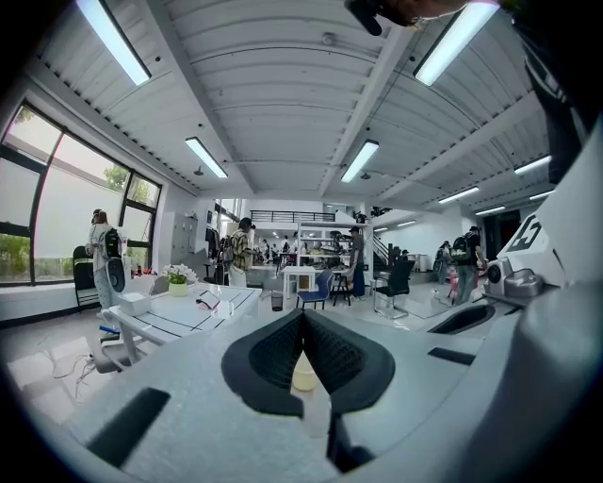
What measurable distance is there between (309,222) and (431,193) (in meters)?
3.964

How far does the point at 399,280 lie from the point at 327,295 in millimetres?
1299

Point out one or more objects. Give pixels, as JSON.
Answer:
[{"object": "bin", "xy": [303, 374]}]

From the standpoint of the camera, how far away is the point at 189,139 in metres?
1.410

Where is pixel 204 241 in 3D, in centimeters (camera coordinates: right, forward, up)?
(-290.6, 377.9, -9.3)

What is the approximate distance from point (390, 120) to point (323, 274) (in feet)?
8.352

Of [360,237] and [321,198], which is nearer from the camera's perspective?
[360,237]

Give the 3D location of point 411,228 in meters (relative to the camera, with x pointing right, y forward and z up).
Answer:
(4.499, 5.086, 0.418)

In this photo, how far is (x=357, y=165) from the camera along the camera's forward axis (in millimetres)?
2179

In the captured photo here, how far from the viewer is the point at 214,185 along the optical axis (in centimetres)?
368.9

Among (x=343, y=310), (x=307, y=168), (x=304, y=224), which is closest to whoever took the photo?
(x=343, y=310)

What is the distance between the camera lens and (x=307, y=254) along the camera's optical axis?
3.548 m

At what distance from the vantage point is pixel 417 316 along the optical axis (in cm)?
193.0

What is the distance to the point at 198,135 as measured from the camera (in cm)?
173.6

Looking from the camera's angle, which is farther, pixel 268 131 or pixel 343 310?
pixel 343 310

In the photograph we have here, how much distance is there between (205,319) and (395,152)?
3.331 m

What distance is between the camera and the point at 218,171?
7.590 feet

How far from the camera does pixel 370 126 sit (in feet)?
5.483
